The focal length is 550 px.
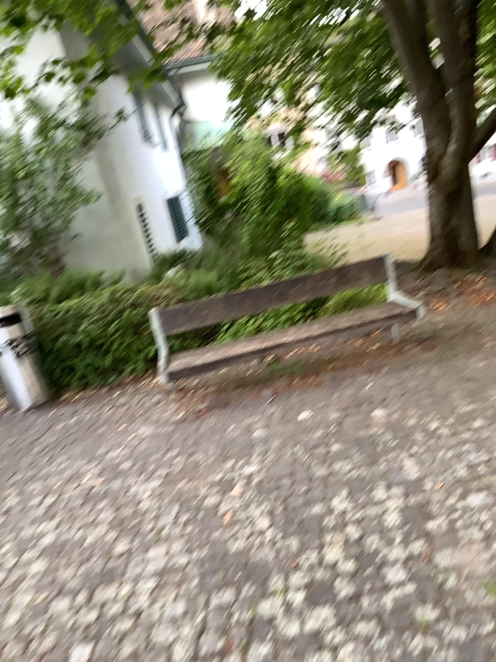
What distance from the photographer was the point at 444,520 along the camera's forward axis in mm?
2291

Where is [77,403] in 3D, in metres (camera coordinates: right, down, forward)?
(-1.52, 0.66, 4.87)

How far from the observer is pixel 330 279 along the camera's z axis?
4602 mm

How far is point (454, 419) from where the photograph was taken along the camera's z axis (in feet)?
10.2

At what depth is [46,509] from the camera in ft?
10.0

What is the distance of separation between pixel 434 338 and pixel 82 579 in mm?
3301

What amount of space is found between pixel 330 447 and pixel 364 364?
1.43m

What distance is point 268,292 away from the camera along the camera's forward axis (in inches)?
177

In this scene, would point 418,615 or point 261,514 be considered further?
point 261,514

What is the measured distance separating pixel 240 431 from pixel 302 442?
497 mm

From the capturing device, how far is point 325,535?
2348 mm

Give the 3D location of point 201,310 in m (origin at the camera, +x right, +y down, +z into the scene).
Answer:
(-0.38, -0.15, 4.41)

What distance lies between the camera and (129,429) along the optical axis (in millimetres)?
4004

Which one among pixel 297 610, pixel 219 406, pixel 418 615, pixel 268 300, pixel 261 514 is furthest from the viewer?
pixel 268 300

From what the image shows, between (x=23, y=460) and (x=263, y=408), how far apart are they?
5.56 ft

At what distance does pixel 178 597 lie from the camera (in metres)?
2.16

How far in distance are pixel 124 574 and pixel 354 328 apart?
2.48 m

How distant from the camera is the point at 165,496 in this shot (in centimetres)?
294

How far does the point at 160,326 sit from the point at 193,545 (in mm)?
2172

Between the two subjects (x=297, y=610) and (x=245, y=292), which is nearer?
(x=297, y=610)

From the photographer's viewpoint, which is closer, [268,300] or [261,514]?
[261,514]

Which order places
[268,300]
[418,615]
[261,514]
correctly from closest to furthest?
[418,615]
[261,514]
[268,300]

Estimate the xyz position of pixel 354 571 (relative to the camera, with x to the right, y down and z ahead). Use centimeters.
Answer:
(40, 93, 211)
